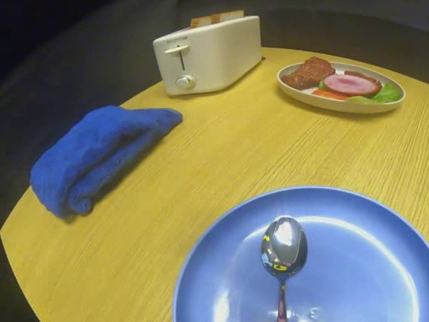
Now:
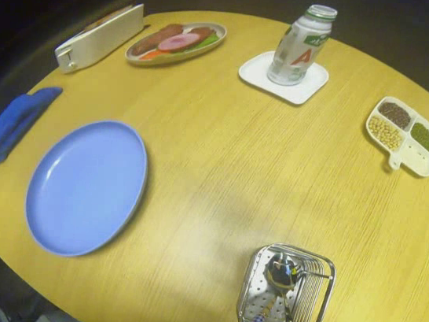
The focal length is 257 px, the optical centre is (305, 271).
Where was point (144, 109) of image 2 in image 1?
[366, 177]
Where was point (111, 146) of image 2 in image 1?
[351, 232]
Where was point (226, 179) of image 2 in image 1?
out of view
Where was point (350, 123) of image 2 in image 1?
out of view
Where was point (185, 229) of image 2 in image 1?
out of view
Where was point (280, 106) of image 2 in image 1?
out of view
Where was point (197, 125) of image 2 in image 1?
out of view
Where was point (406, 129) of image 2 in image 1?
out of view
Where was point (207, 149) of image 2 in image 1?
out of view
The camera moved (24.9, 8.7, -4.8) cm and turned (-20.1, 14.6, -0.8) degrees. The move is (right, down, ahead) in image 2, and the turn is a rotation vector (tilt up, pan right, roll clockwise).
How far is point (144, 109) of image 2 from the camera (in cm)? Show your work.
Match in image 1: (366, 177)
Lens distortion: too large to triangulate
Depth: about 24.9 cm
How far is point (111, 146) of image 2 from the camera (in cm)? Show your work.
Match in image 1: (351, 232)
Lens distortion: too large to triangulate
Depth: about 23.1 cm
